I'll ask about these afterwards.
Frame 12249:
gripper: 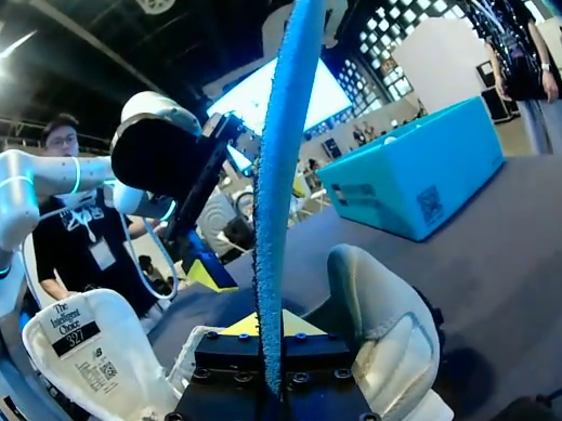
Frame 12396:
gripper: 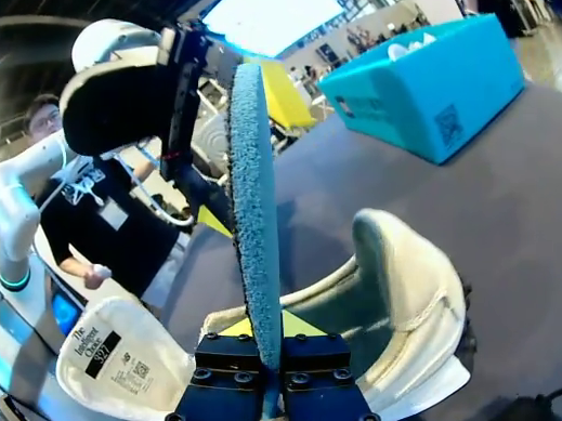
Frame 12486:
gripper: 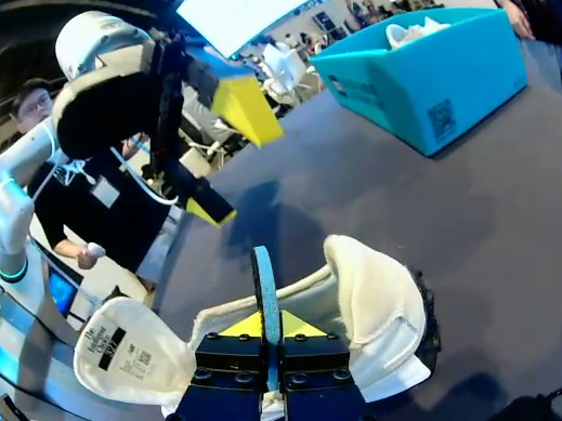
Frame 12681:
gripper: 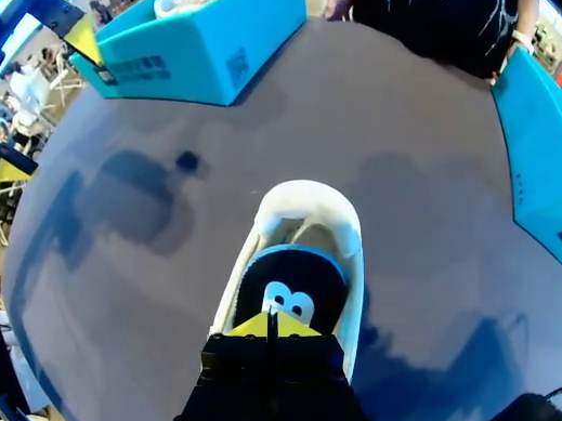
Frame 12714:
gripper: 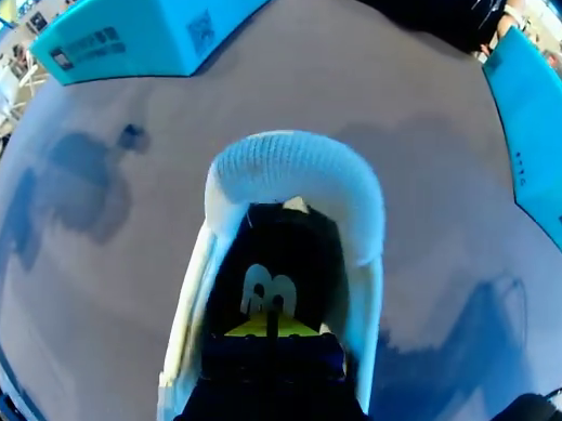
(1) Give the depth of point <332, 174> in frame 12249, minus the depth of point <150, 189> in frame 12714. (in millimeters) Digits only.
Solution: 320
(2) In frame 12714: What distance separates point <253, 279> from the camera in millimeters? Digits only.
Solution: 106
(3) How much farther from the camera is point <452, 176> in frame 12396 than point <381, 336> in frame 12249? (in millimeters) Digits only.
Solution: 127
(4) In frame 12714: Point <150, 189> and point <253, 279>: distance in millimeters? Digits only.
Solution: 127
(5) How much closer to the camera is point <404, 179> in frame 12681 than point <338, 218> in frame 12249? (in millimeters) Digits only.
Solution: 398
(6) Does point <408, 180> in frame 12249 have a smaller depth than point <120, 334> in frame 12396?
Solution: No.
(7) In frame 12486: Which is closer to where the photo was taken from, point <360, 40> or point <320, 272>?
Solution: point <320, 272>
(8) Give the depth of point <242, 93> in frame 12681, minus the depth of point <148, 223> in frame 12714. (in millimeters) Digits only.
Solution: 113
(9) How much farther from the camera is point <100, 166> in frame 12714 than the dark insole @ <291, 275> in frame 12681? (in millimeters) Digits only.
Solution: 71
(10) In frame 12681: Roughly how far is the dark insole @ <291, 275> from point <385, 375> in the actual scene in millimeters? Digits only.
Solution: 155
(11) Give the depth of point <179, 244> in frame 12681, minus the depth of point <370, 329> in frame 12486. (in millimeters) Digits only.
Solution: 135
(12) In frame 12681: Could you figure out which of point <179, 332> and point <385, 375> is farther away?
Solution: point <179, 332>
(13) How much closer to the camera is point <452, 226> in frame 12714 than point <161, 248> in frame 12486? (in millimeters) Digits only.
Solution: 630
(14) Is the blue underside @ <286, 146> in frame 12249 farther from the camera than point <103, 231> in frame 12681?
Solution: No.
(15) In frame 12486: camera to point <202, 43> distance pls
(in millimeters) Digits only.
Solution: 113
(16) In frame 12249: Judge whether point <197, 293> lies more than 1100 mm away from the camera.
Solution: No.
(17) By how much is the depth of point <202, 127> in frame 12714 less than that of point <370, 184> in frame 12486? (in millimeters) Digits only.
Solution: 95
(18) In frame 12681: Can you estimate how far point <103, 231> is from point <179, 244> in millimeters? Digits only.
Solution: 131
